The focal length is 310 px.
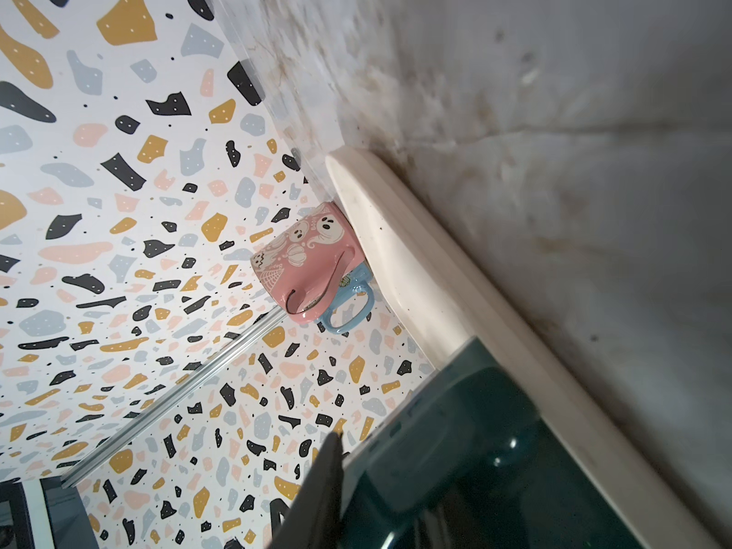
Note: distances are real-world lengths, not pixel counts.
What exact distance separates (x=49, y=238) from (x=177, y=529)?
2.483ft

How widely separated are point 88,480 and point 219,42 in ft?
3.578

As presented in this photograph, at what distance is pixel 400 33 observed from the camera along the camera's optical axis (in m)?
0.063

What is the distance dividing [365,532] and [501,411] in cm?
4.0

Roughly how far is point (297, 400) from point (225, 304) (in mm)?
304

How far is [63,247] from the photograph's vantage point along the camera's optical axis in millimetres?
439

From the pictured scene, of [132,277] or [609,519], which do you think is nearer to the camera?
[609,519]

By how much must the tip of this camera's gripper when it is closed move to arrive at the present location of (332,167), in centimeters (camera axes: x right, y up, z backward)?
(-1.6, 9.1, -3.2)

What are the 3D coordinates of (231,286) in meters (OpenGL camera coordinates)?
(-0.301, -0.024, -0.707)

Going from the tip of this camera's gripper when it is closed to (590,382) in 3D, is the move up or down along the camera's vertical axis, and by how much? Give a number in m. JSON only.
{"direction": "up", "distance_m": 0.024}

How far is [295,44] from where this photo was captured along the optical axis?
5.00 inches

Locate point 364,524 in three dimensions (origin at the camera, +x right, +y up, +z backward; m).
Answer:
(0.000, -0.054, -0.071)

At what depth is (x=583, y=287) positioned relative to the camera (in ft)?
0.192

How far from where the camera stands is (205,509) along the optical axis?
80.5 centimetres

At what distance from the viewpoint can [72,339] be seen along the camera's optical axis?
56.0cm

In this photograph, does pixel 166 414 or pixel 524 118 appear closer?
pixel 524 118

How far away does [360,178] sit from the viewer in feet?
0.340

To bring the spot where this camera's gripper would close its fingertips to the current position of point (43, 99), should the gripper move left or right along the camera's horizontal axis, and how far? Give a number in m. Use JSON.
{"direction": "left", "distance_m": 0.326}

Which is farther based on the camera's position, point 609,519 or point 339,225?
point 339,225

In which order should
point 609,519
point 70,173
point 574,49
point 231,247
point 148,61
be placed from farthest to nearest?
1. point 231,247
2. point 70,173
3. point 148,61
4. point 609,519
5. point 574,49

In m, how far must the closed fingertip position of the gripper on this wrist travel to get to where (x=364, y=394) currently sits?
0.752

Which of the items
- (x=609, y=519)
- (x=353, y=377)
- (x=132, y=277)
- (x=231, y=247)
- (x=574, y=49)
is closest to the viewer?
(x=574, y=49)

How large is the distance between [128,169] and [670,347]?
1.737 feet

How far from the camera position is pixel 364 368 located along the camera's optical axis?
0.824 metres

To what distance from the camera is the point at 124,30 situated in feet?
1.033

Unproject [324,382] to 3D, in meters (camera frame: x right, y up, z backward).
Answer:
(-0.109, -0.270, -0.834)

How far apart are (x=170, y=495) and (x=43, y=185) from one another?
0.793m
